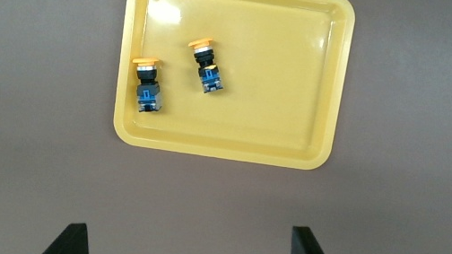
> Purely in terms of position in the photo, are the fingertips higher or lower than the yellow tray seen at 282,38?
lower
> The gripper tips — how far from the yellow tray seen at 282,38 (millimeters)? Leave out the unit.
424
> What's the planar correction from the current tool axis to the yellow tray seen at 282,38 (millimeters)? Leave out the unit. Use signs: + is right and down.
[117, -122]
